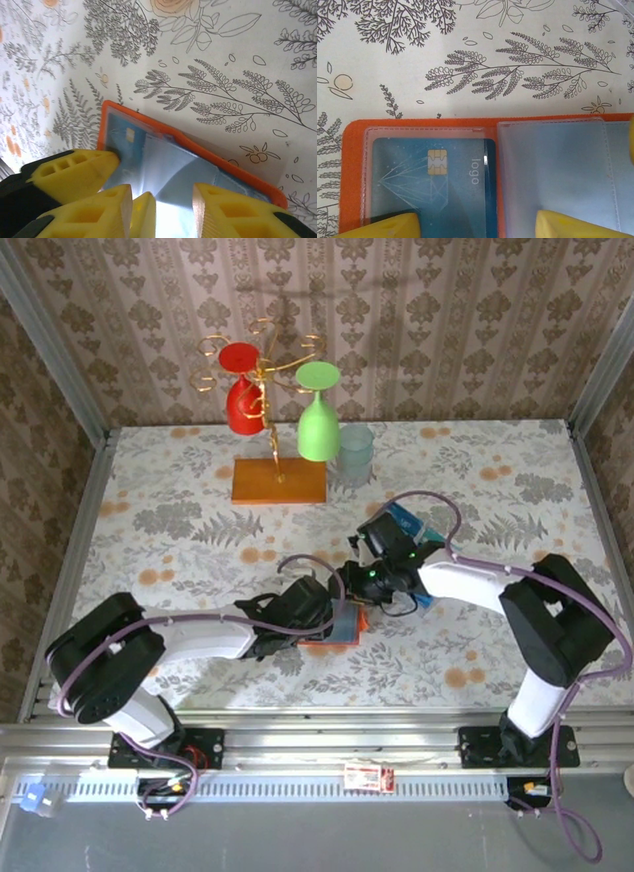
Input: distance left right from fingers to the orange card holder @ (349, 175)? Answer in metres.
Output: left by 0.053
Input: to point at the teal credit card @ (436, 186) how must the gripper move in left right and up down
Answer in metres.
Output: left by 0.018; up by 0.010
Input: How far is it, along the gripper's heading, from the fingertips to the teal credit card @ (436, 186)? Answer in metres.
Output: 0.011
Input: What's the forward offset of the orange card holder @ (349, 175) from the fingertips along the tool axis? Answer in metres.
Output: 0.009
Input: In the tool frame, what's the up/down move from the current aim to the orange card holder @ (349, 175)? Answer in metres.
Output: up by 0.017
